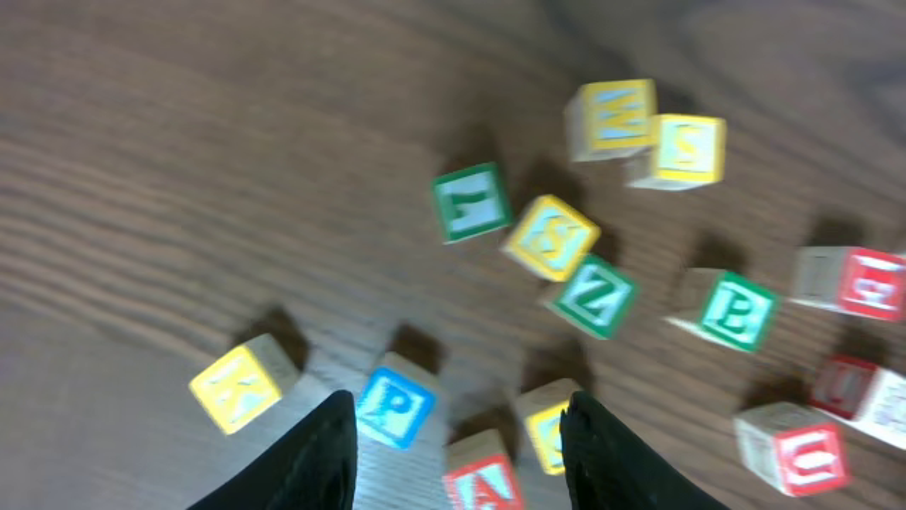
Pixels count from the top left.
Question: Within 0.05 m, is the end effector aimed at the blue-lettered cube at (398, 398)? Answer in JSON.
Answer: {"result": false}

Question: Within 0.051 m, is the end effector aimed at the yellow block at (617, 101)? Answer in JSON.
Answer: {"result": false}

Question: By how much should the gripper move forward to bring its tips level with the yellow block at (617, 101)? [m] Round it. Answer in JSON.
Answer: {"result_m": 0.15}

